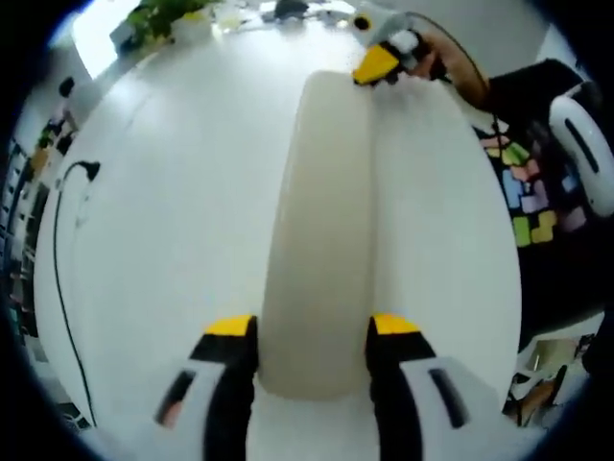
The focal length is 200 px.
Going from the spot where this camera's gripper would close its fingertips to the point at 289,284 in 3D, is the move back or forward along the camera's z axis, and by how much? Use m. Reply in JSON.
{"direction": "back", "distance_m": 0.029}

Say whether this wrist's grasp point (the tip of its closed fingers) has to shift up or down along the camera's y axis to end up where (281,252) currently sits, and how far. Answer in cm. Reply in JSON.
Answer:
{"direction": "up", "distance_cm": 3.8}

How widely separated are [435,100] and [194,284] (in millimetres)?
356

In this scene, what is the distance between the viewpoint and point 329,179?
11.0cm

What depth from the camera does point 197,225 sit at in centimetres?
14.2

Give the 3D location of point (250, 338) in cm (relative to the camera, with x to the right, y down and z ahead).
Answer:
(-2.9, 5.2, 8.1)

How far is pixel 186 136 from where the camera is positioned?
7.00 inches

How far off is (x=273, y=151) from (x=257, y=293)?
0.117m

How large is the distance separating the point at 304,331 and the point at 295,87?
24.9 centimetres

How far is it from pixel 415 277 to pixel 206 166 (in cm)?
19.8

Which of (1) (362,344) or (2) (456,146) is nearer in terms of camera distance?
(1) (362,344)

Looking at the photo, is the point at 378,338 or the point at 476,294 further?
the point at 476,294

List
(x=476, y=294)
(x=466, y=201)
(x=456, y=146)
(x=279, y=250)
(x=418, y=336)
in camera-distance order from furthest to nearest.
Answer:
(x=456, y=146)
(x=466, y=201)
(x=476, y=294)
(x=279, y=250)
(x=418, y=336)

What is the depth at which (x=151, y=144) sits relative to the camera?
179 millimetres

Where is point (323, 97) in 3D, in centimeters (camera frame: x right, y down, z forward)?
(0.8, -9.6, 12.6)

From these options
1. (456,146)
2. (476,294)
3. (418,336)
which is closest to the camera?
(418,336)

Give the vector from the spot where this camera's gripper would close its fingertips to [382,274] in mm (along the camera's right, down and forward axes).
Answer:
(50, -19, 5)

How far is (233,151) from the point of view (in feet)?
0.544

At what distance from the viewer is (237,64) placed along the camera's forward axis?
0.786ft

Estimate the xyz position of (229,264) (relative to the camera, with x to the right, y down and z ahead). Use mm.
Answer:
(-58, 26, 132)

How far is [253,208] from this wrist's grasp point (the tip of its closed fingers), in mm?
80

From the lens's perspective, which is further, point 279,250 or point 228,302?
point 228,302

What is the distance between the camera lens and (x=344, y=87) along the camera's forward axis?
131mm

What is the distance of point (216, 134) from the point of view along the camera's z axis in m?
0.175

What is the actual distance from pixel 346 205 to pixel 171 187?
16.3 centimetres

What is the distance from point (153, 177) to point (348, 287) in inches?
8.55

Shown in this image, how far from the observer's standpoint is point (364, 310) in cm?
9.5
